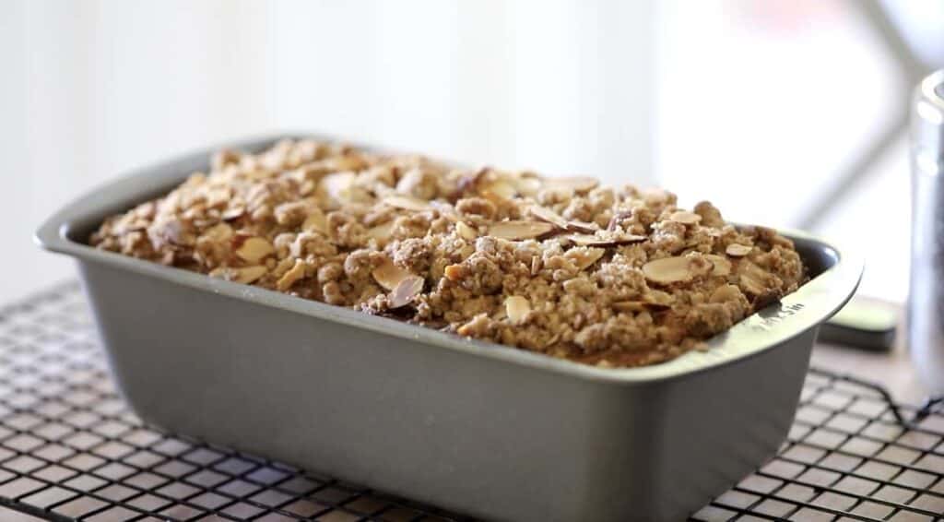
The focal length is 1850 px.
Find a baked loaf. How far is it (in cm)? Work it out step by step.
Position in the image: (465, 247)
Edges: (108, 219), (793, 287)
Size in pixels = √((793 - 108)² + (287 - 219)²) = 688 px
Physical size ≈ 20.1 cm
Depth = focal length × physical size / size in pixels = 1850 × 20.1 / 688 = 54.0 cm
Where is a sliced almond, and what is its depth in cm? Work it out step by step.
Position in the image: (604, 239)
Edges: (566, 238), (645, 238)
Size in pixels = 645 - 566 = 79 px
Physical size ≈ 2.2 cm
Depth = focal length × physical size / size in pixels = 1850 × 2.2 / 79 = 51.5 cm
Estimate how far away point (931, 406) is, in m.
0.600
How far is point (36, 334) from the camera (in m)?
0.691
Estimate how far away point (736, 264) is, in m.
0.530
